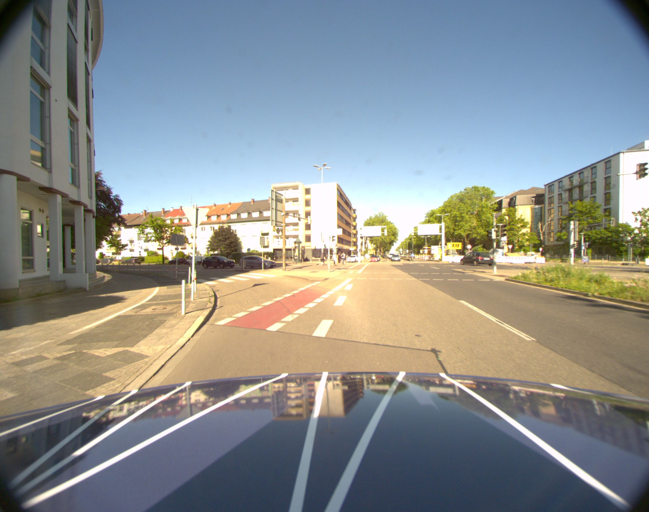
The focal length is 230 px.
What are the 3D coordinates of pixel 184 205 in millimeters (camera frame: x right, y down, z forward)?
(-43236, -16168, 69980)

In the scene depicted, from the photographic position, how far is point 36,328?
5.12m

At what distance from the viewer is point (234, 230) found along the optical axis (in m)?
57.9

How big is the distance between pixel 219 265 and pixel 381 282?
21408 mm

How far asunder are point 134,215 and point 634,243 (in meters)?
121

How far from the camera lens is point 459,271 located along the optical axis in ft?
63.3

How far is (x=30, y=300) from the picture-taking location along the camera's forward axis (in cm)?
756

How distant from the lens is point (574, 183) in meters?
47.2

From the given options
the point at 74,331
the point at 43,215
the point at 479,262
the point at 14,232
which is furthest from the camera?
the point at 479,262

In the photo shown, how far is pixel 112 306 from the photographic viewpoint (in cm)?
732

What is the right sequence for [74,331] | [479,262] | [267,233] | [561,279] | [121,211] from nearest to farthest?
[74,331], [561,279], [479,262], [121,211], [267,233]

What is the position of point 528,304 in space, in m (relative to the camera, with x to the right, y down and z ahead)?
(6.15, 1.39, 6.91)

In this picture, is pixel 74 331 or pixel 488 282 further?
pixel 488 282

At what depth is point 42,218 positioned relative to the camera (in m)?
10.8

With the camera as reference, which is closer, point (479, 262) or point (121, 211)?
point (479, 262)

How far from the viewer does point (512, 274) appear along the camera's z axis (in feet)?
52.3

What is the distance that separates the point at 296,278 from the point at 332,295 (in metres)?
5.54

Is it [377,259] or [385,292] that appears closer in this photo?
[385,292]

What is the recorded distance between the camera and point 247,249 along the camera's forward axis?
150 feet

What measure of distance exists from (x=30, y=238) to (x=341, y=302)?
541 inches

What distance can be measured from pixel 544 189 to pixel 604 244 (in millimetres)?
28402

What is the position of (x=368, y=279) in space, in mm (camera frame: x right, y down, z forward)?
(2678, 1333, 14320)

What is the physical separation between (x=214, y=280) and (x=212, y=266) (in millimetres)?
12919
